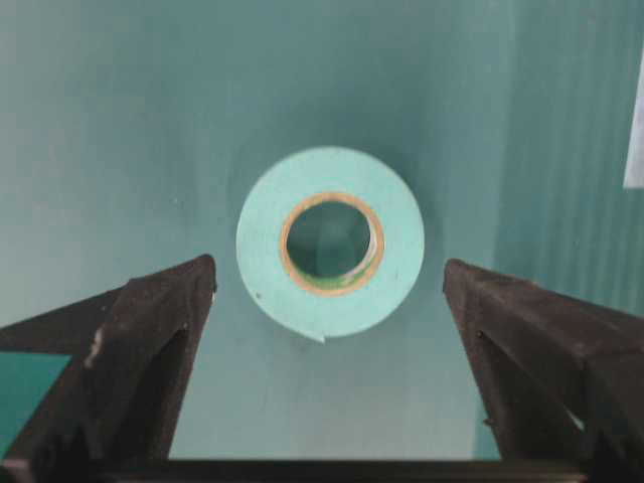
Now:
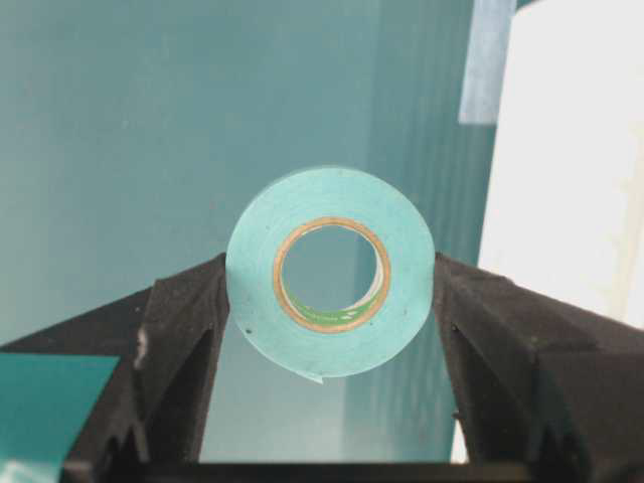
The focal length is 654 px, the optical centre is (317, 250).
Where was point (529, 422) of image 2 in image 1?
on the gripper
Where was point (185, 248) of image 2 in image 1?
[256, 362]
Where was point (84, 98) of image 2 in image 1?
[123, 172]
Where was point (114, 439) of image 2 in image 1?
on the gripper
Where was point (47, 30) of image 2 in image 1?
[76, 86]
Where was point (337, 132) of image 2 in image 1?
[459, 207]
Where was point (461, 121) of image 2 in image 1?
[630, 188]
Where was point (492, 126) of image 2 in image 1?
out of view
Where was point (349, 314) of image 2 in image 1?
moved
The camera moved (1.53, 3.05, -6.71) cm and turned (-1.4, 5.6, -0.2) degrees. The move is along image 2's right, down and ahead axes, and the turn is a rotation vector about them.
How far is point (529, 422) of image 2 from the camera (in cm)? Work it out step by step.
In image 1: it moves with the camera, so can't triangulate
Depth by eye ≈ 10.1 cm
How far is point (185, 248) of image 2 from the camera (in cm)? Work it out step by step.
In image 1: (256, 362)
Lens distortion: small
Corrected for the turn = (256, 362) rotated by (1.4, -5.6, 0.2) degrees = (191, 347)
Disparity in y = 347 - 248 = 99 px
Pixels from centre = 347 - 250 = 97 px
Depth = (focal length * move down - pixels from centre * move ahead) / disparity = (654 * 3.05 - 97 * (-6.71)) / 99 = (1994.7 - (-650.87)) / 99 = 2645.57 / 99 = 26.7 cm
